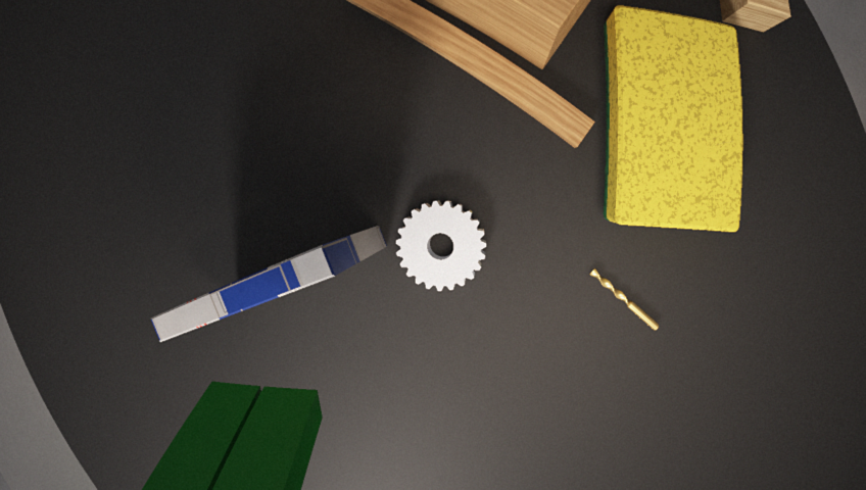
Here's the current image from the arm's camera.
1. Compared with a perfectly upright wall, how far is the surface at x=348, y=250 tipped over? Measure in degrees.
0
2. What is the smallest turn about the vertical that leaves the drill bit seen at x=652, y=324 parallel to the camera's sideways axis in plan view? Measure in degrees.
37
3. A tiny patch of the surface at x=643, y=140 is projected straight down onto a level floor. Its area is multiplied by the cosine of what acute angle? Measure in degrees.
0
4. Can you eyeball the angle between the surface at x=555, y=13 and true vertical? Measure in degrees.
90
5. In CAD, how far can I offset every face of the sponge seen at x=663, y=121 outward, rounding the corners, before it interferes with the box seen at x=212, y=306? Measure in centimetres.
12
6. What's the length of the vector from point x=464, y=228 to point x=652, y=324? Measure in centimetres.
12
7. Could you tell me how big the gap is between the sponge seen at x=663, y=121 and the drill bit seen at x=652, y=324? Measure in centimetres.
3
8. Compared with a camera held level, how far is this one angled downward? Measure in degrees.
79
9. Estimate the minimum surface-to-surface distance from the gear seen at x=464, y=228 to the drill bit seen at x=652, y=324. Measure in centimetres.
6
